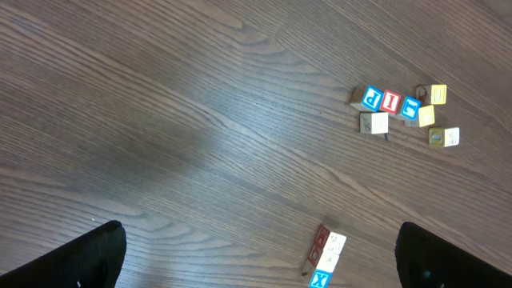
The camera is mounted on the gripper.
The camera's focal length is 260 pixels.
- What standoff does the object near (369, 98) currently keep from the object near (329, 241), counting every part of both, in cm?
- 18.4 centimeters
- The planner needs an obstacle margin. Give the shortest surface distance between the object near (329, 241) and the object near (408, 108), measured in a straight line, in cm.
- 19.9 centimeters
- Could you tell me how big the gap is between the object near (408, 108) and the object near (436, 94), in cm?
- 2.0 centimeters
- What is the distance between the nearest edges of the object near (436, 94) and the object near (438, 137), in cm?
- 4.1 centimeters
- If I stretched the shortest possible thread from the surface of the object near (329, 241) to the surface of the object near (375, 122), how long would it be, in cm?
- 15.4 centimeters
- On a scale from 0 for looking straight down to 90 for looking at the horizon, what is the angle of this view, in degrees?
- 16°
